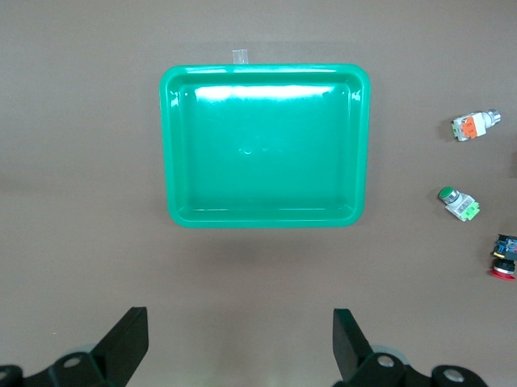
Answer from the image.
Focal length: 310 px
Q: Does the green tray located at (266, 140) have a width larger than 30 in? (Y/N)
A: N
